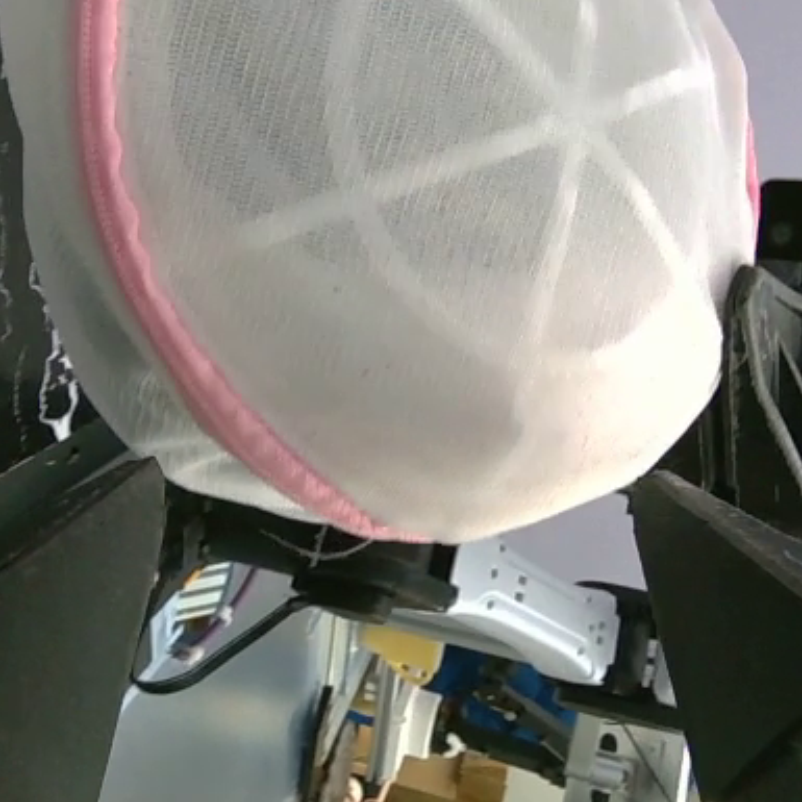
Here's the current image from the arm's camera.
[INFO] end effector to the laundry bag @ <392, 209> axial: 2.6 cm
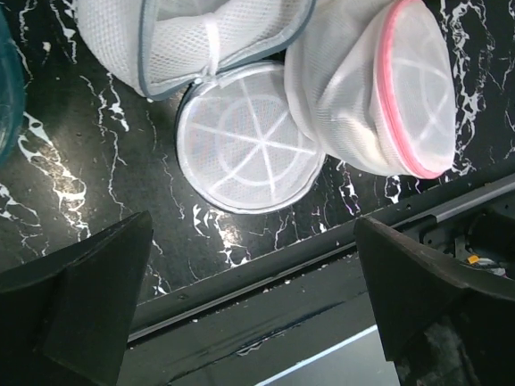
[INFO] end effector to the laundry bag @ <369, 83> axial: 14.9 cm
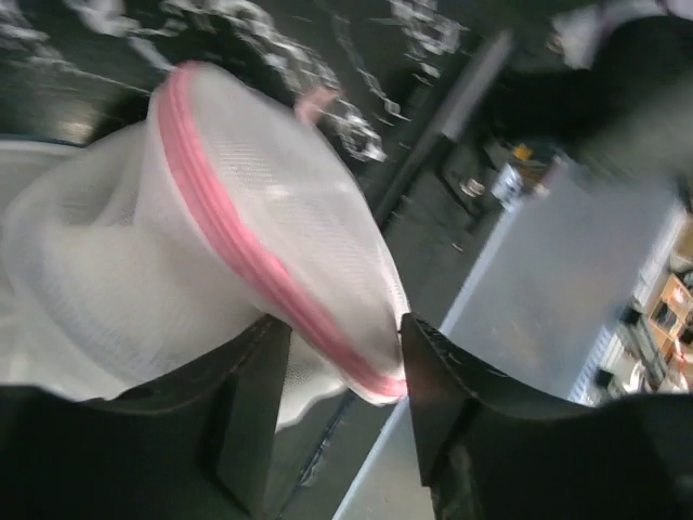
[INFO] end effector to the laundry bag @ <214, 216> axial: 0.8 cm
